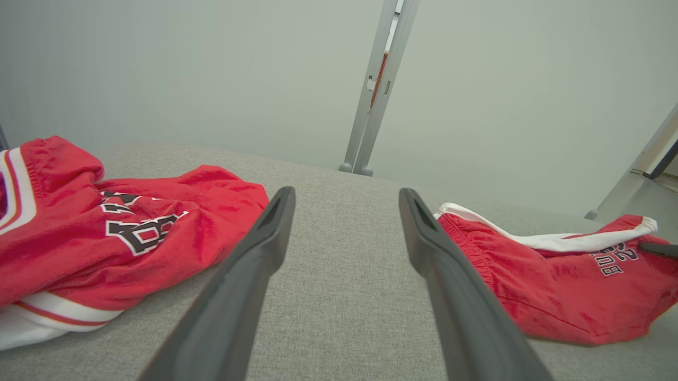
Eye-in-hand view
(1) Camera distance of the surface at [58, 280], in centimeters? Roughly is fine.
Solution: I'd estimate 15 centimeters.
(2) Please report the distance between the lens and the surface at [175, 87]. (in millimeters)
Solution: 667 millimeters or so.
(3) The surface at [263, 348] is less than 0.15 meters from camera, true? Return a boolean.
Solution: False
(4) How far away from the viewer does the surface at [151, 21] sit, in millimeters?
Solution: About 589 millimeters.
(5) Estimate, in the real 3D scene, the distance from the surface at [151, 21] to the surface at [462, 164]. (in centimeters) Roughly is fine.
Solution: Straight line: 94 centimeters.
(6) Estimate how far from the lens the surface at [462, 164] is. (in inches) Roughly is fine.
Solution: Estimated at 33 inches.
